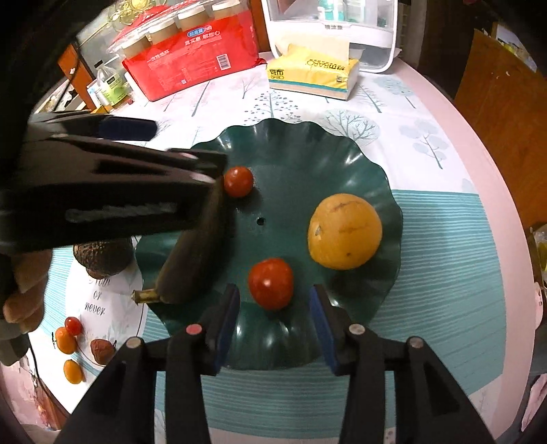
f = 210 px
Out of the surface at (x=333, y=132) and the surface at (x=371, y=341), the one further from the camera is the surface at (x=333, y=132).
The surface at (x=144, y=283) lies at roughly 15.5cm from the camera.
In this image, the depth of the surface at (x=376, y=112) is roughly 23.8cm.
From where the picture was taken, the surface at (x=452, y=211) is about 16.4cm away.
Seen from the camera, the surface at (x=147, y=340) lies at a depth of 15.7cm.
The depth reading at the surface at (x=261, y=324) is 14.5cm.
